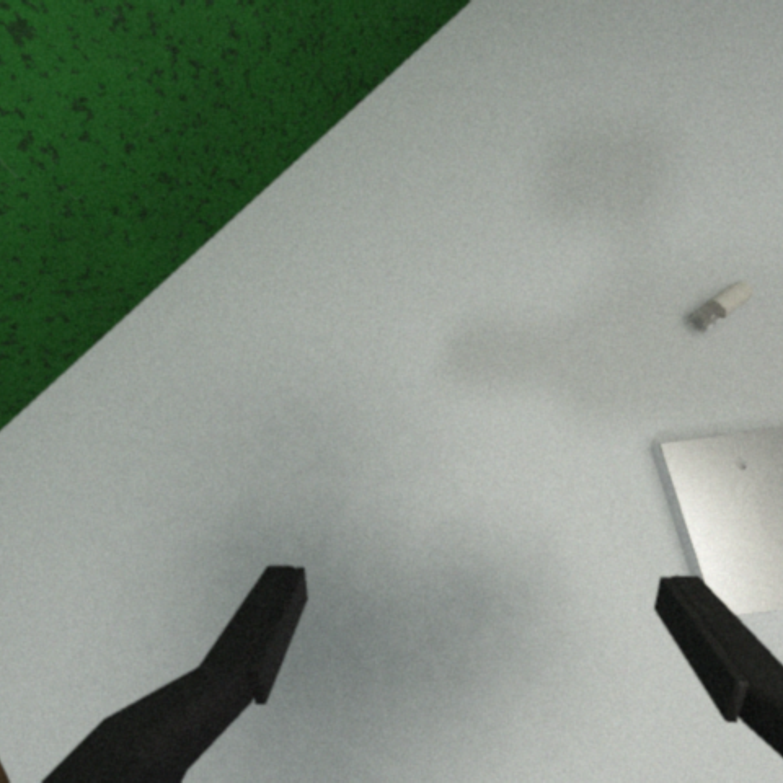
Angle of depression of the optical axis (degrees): 67
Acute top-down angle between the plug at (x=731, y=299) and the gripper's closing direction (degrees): 36
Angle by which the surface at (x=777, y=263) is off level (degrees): 0
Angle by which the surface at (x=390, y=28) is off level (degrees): 90
